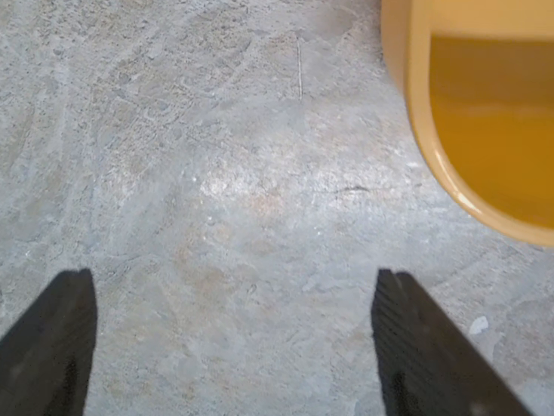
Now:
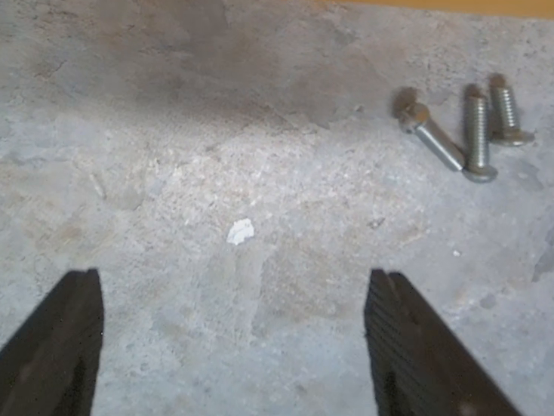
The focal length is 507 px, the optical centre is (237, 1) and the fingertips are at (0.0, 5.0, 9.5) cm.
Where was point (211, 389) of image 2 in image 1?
out of view
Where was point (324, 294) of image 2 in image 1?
[537, 362]
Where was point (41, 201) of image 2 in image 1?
[336, 316]
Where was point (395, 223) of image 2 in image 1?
out of view
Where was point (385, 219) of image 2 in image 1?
out of view
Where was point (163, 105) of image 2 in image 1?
[425, 244]
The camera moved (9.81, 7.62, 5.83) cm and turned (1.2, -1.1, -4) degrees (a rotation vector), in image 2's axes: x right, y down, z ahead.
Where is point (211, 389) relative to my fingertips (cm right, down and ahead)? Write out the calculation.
Same point in image 1: out of view, so can't triangulate
Depth ≈ 16.3 cm
Right of the camera ≈ -0.8 cm
Down from the camera ≈ 11.7 cm
From the fingertips = (right, down, depth) - fingertips = (-0.8, 11.7, 16.3) - (0.0, 5.0, 9.5) = (-0.8, 6.7, 6.8) cm
Would closing now pinch that exact spot? no
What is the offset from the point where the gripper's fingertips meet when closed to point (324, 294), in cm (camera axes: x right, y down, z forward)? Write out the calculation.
Same point in image 1: (537, 362)
Lens distortion: small
Without the rotation = (537, 362) rotated by (-1.2, 1.1, 4) degrees = (528, 404)
Parallax in x = 528 - 324 = 204 px
Pixels from centre = 528 - 237 = 291 px
Depth = (focal length · move right - pixels from centre · move ahead) / parallax = (507 · 9.81 - 291 · 5.83) / 204 = (4973.67 - 1696.53) / 204 = 3277.14 / 204 = 16.1 cm
Right of the camera ≈ 2.8 cm
Down from the camera ≈ 8.7 cm
From the fingertips = (right, down, depth) - fingertips = (2.8, 8.7, 16.1) - (0.0, 5.0, 9.5) = (2.8, 3.7, 6.6) cm
Would closing now pinch that exact spot? no
